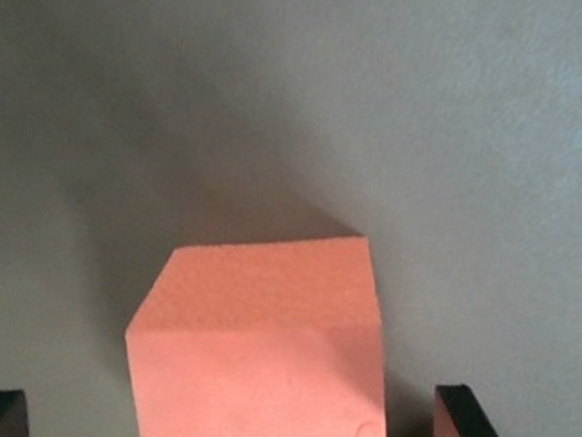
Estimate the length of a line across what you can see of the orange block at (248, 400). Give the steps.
Real size ≈ 5.6 cm
Edge pixels: (137, 406), (383, 394)
Size in pixels = √((383 − 137)² + (406 − 394)²) = 246 px
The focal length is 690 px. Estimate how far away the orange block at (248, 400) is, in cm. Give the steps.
Depth = focal length × real size / size in pixels = 690 × 5.6 / 246 = 15.7 cm
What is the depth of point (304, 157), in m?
0.207
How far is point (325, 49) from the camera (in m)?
0.200
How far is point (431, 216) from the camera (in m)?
0.209
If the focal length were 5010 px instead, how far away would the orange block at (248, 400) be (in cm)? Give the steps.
Depth = focal length × real size / size in pixels = 5010 × 5.6 / 246 = 114.0 cm
